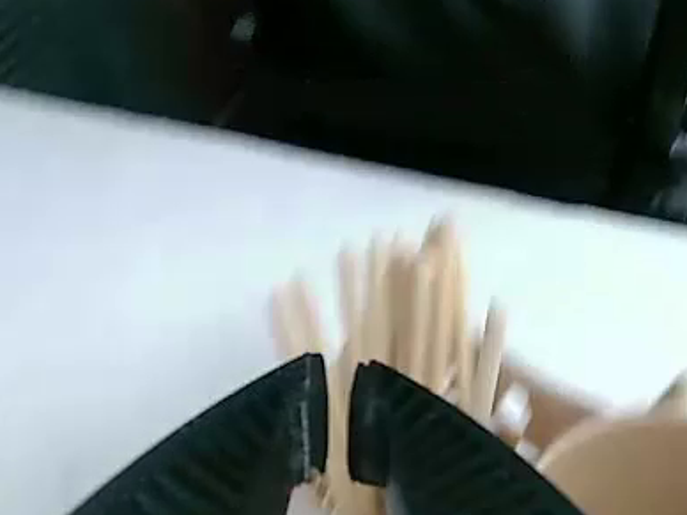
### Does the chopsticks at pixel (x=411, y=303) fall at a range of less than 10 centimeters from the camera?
No.

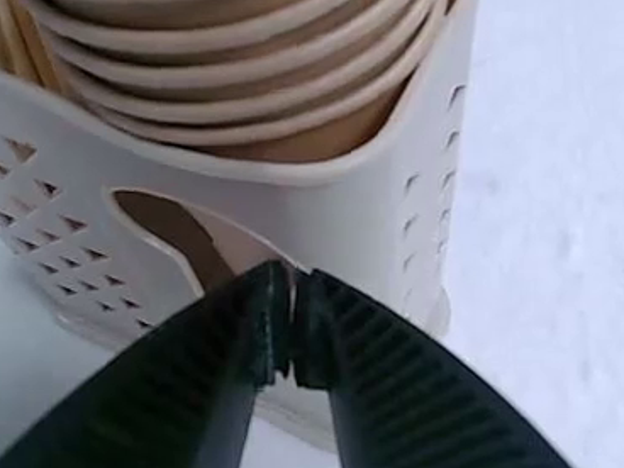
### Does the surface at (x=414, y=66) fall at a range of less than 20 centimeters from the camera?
Yes.

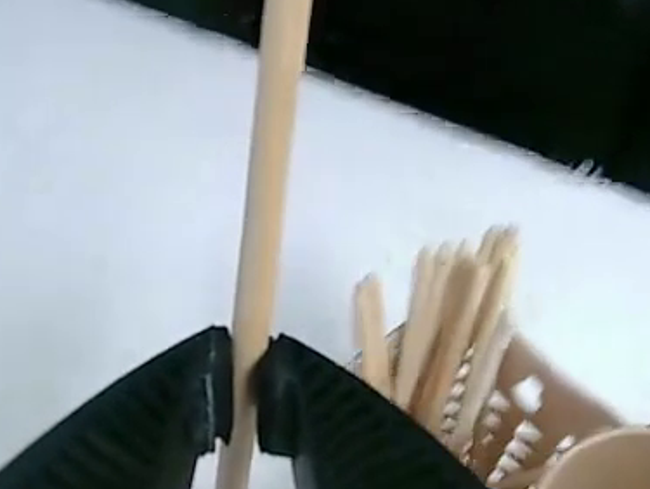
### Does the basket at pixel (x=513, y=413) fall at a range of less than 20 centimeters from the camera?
No.

